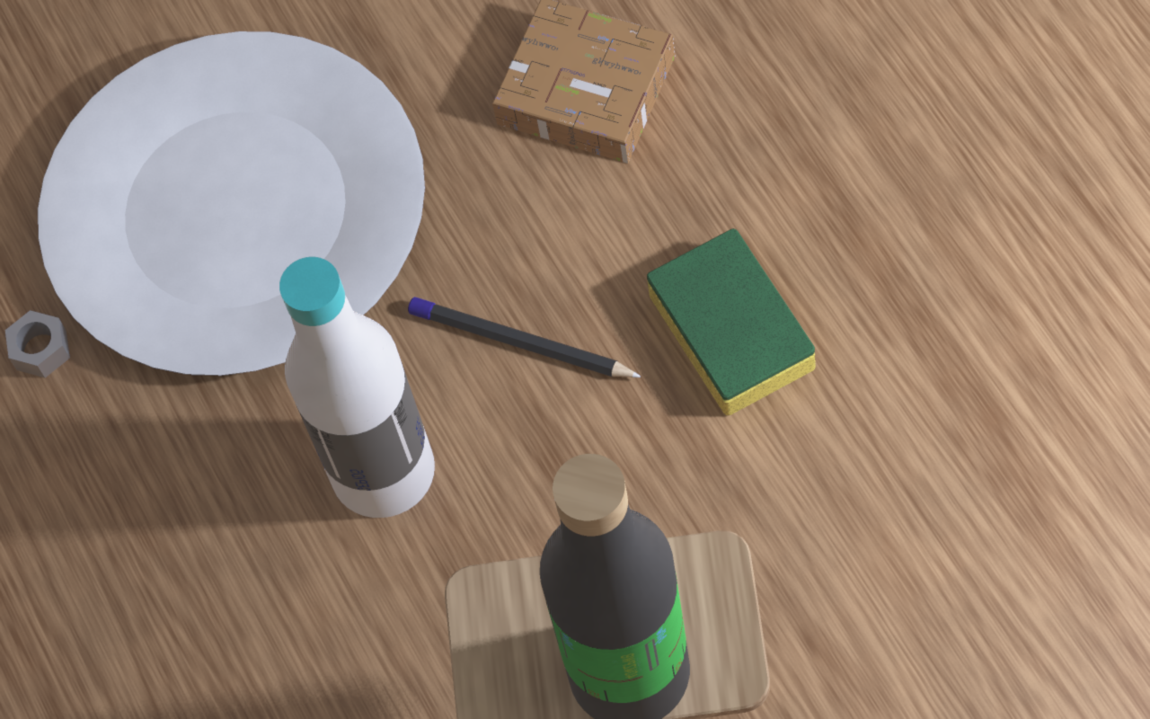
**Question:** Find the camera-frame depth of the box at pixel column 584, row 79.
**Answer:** 158 centimeters.

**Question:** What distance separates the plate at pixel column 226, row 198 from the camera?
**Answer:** 159 centimeters.

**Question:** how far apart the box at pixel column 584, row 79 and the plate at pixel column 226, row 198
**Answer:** 23 centimeters.

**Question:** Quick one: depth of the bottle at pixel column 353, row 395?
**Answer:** 137 centimeters.

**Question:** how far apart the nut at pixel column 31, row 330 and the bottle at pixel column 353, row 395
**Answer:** 29 centimeters.

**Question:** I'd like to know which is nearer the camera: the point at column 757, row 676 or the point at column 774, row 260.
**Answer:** The point at column 757, row 676.

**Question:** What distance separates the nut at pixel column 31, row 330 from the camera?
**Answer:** 156 centimeters.

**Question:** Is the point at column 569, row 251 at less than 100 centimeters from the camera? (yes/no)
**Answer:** No.

